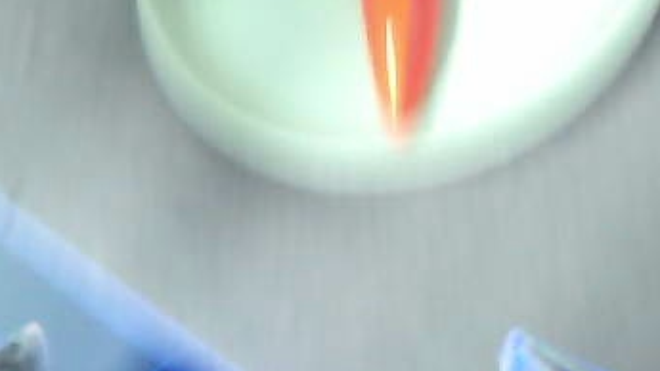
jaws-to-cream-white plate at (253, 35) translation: Left 1 cm / up 0 cm / forward 23 cm
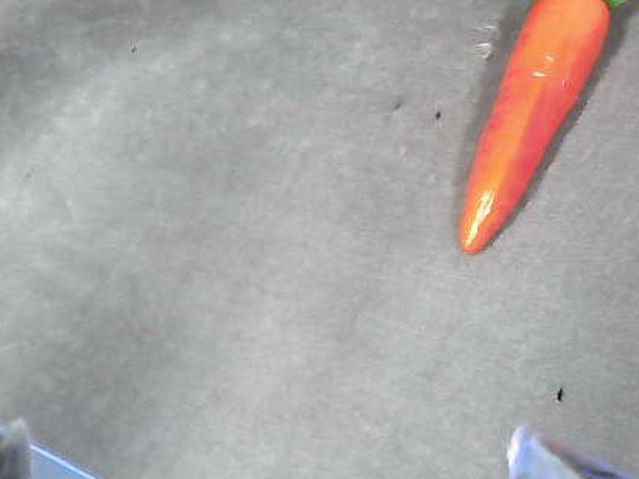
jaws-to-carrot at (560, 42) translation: Right 14 cm / up 7 cm / forward 25 cm
